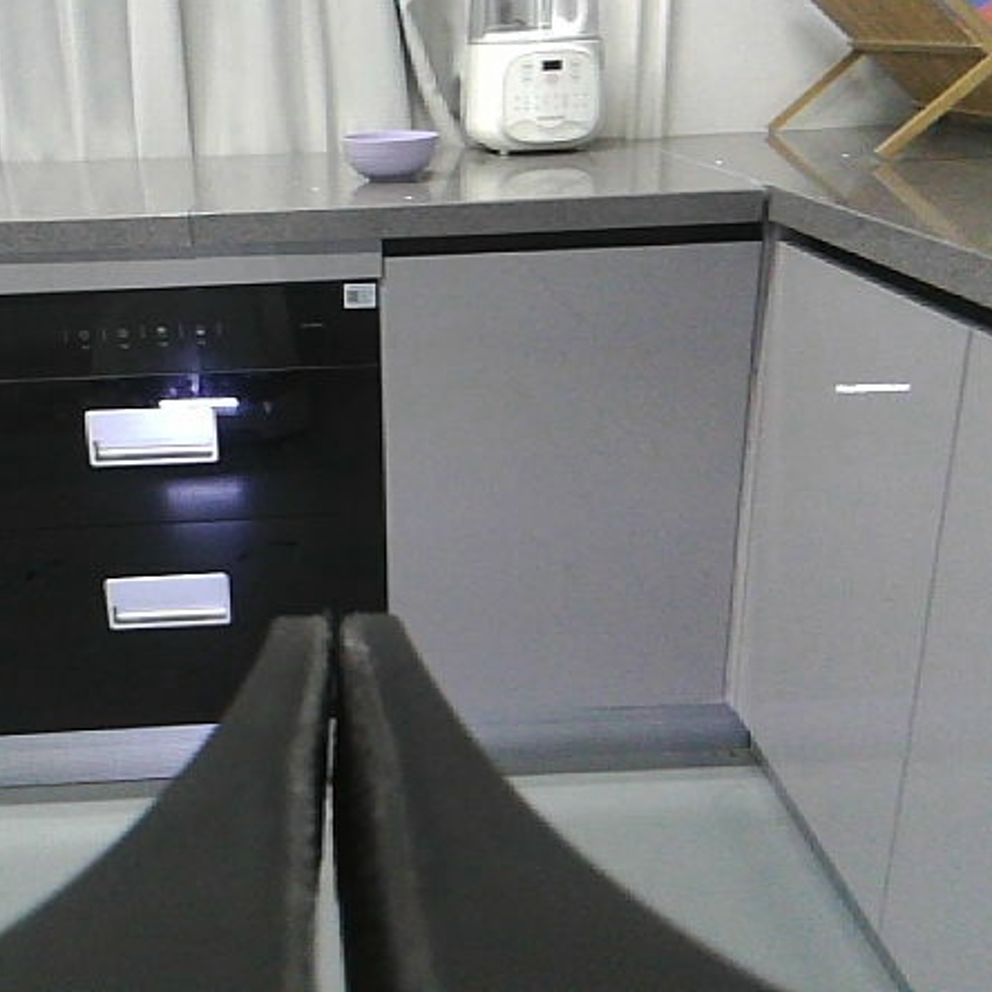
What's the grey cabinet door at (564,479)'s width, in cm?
I'd estimate 45.7 centimeters.
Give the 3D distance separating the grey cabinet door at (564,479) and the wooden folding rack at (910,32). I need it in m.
My estimate is 0.820 meters.
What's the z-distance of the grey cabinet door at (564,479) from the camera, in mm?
I'd say 1464 millimeters.
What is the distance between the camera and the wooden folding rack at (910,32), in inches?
62.9 inches or so.
